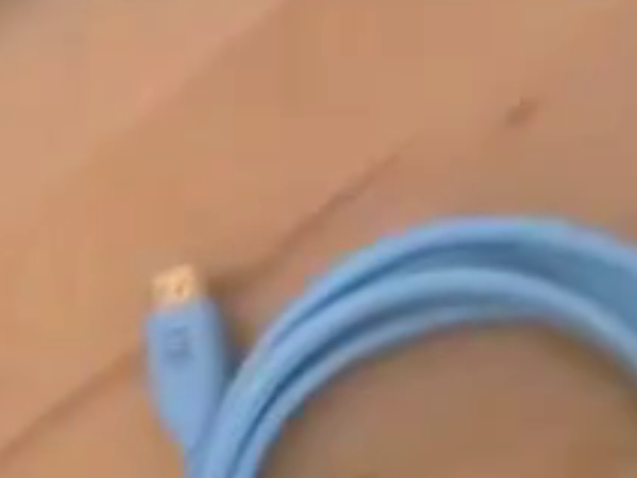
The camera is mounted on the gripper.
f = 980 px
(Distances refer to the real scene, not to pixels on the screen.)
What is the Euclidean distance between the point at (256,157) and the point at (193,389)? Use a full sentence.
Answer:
A straight line from the point at (256,157) to the point at (193,389) would be 5.9 centimetres long.
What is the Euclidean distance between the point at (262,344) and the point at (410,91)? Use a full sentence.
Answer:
The vector from the point at (262,344) to the point at (410,91) has a length of 7.2 centimetres.
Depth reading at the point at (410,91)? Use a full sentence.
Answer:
From where the picture was taken, the point at (410,91) is about 23.9 centimetres away.
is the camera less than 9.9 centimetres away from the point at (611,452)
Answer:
no
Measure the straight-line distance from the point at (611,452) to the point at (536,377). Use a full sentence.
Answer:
Going straight from the point at (611,452) to the point at (536,377) covers 2.4 centimetres.
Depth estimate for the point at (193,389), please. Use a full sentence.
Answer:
The camera sees the point at (193,389) at a depth of 22.2 centimetres.
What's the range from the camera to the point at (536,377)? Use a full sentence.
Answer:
The image puts the point at (536,377) at a depth of 22.0 centimetres.
